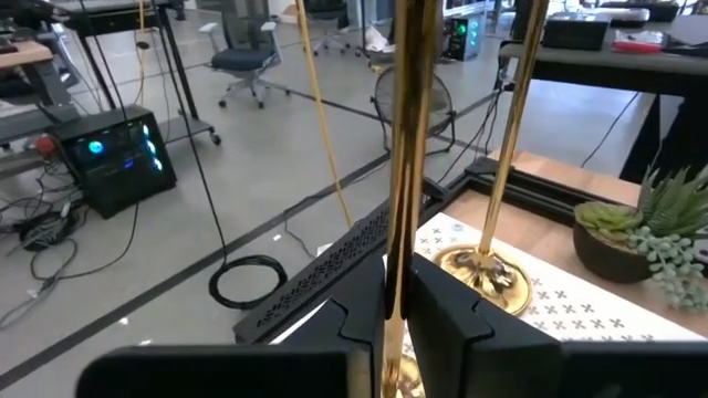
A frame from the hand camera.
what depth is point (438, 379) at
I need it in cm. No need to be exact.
Approx. 8 centimeters.
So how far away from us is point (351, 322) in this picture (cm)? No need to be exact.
Approx. 6 centimeters.
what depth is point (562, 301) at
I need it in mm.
Approx. 223 millimeters.
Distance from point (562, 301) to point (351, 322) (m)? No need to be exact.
Approx. 0.21 meters.
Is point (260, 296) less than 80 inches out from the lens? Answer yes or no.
Yes.
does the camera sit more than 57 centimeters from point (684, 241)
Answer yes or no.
No.
